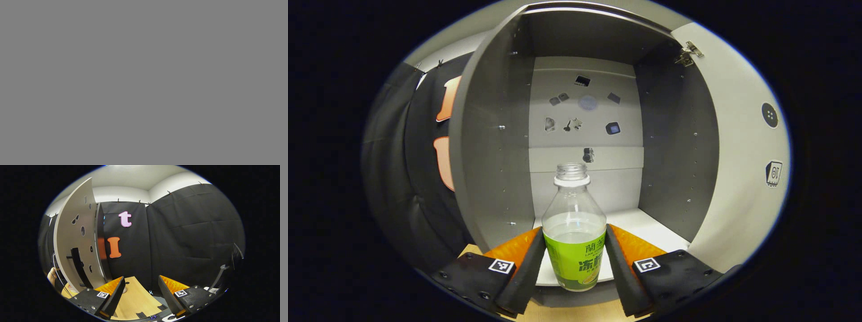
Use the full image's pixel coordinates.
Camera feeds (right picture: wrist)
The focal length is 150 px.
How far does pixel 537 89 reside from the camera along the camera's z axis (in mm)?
382

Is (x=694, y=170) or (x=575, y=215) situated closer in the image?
(x=575, y=215)

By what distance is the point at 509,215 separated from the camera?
20.3cm

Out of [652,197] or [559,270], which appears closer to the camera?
[559,270]

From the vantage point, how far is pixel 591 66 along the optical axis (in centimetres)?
39.1

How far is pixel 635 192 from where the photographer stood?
0.434m

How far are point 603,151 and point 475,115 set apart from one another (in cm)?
34.5

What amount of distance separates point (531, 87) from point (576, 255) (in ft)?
1.543

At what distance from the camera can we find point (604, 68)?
397 millimetres

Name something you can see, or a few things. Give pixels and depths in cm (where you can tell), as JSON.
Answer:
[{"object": "hinge", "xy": [689, 53]}, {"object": "bottle", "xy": [573, 228], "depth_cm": 10.6}, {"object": "pale cabinet floor", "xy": [646, 228], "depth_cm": 30.7}]

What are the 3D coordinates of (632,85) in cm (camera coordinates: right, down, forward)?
(20.5, -31.4, 41.1)

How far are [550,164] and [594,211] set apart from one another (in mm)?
289

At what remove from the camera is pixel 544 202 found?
40.5 centimetres

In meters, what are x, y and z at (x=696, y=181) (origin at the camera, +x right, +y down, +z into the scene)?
(0.256, 0.046, 0.217)

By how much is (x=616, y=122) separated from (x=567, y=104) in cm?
16.3

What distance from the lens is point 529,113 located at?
0.388m

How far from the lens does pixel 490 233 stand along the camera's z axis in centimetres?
12.7
